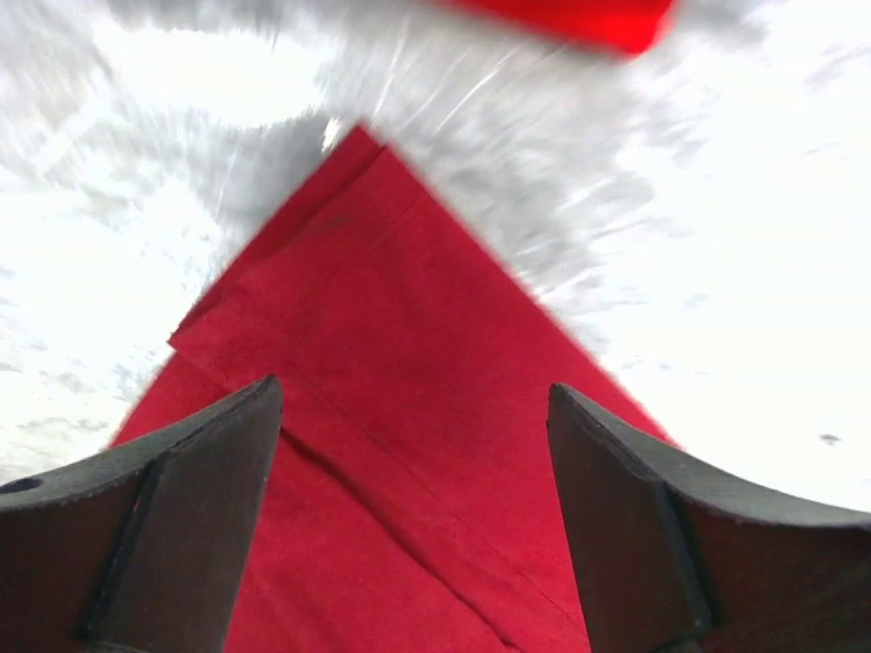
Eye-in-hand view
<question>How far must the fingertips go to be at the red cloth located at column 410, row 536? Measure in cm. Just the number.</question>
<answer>13.4</answer>
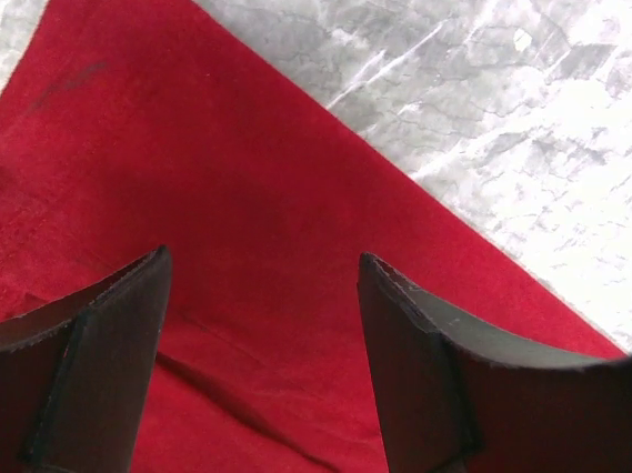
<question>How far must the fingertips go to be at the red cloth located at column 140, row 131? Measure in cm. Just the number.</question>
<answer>5.9</answer>
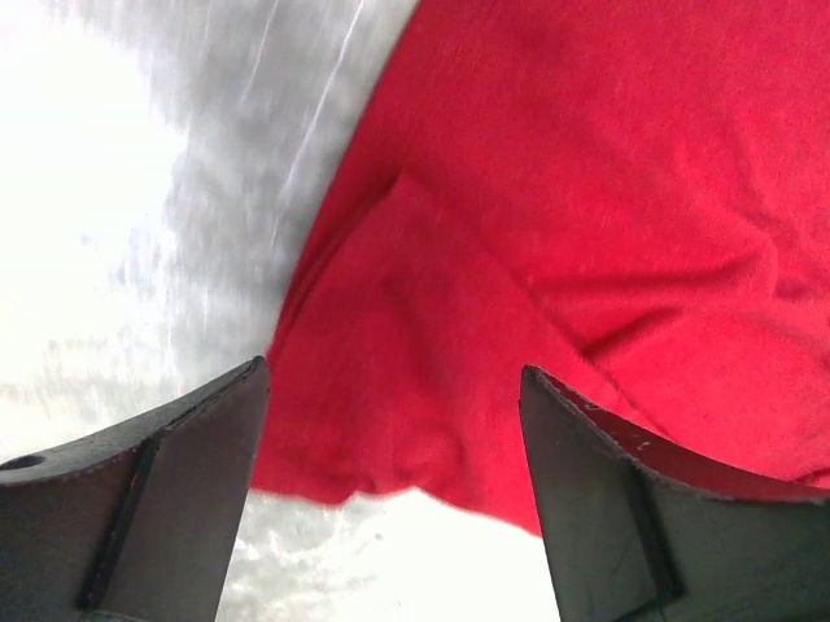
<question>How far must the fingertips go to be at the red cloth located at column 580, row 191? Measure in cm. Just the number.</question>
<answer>12.0</answer>
